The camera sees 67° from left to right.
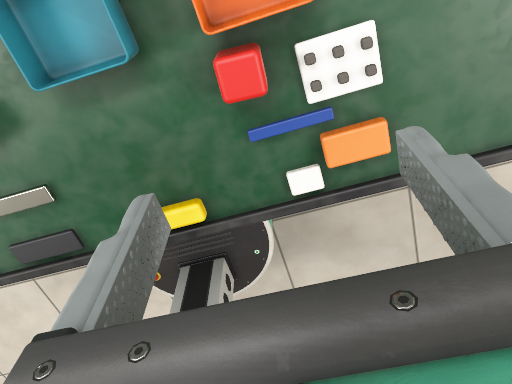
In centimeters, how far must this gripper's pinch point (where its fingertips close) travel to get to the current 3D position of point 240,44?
37.1

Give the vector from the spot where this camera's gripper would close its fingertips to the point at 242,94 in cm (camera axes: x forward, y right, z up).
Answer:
(29.8, -2.4, 11.2)

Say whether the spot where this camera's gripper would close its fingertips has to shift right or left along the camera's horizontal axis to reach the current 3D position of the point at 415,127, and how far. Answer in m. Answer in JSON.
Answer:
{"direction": "right", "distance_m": 0.053}

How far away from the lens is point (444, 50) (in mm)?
490

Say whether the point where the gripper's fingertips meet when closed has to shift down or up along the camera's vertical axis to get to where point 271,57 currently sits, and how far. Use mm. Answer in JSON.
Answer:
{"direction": "up", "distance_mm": 167}

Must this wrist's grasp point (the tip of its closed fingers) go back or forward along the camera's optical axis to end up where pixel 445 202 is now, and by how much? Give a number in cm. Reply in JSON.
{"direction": "back", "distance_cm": 5.1}

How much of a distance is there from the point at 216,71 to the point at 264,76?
56mm

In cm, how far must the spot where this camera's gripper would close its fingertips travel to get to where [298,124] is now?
38.0

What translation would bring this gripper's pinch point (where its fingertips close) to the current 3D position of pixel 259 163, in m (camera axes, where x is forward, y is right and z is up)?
(0.407, -0.003, 0.038)

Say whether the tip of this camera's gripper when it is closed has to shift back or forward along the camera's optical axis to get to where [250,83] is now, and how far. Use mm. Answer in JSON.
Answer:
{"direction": "forward", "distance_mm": 292}

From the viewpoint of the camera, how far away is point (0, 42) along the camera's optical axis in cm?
48.8

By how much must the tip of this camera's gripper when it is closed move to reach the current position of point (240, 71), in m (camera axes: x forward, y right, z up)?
(0.285, -0.026, 0.135)

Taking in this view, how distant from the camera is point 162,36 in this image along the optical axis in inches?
19.02

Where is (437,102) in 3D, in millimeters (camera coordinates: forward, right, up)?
(524, 244, 120)

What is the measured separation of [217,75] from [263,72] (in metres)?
0.05

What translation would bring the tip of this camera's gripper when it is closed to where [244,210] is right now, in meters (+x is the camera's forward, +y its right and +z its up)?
(0.449, -0.026, -0.033)

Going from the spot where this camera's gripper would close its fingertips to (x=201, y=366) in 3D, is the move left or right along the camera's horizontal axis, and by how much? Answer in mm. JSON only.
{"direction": "left", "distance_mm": 18}

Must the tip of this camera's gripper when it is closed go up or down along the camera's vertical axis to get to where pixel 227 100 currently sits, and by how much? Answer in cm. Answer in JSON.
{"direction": "up", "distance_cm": 10.6}

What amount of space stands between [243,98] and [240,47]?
62 millimetres

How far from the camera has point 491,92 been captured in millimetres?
517
